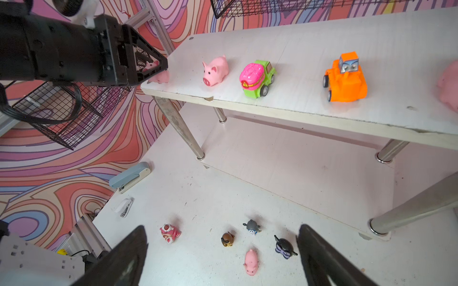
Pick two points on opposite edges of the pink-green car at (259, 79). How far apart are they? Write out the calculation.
Physical size ≈ 3.8 cm
Endpoints: (243, 70), (269, 84)
Apparent size = √((269 − 243)² + (84 − 70)²) = 30 px
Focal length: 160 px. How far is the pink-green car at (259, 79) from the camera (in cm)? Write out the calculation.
Depth = focal length × physical size ÷ apparent size = 160 × 3.8 ÷ 30 = 20.3 cm
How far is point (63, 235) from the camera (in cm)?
61.5
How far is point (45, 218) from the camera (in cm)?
55.9
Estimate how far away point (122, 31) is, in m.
0.194
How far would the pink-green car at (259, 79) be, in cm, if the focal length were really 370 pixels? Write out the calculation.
Depth = focal length × physical size ÷ apparent size = 370 × 3.8 ÷ 30 = 46.9 cm
